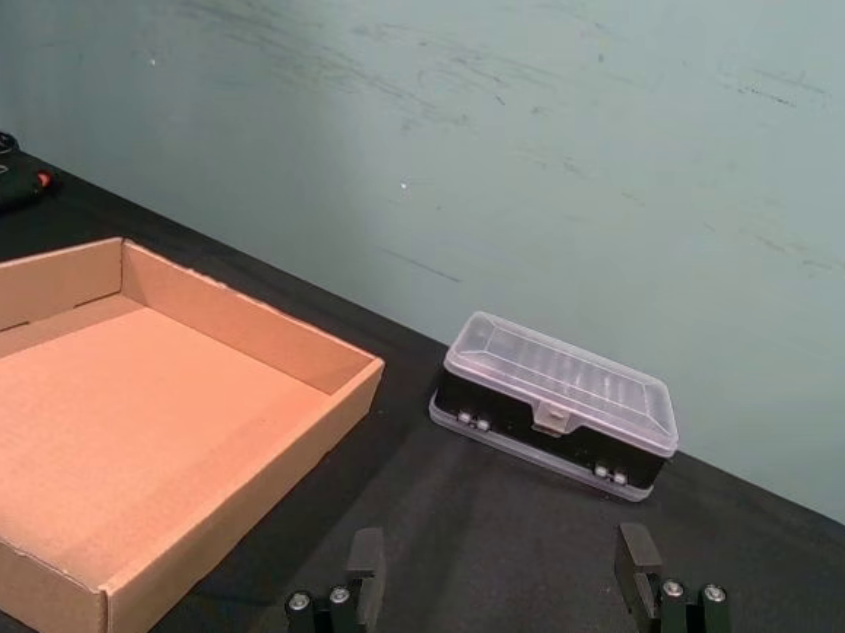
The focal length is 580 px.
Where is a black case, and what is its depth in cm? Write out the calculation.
Location: (553, 401)
Endpoints: (443, 360), (674, 453)
Size in pixels = sqrt((674 - 443)^2 + (453 - 360)^2) = 249 px
Physical size: about 15.4 cm
Distance = focal length * physical size / size in pixels = 580 * 15.4 / 249 = 35.9 cm
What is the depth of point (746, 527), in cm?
39.2
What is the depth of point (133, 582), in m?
0.181
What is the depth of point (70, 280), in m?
0.350
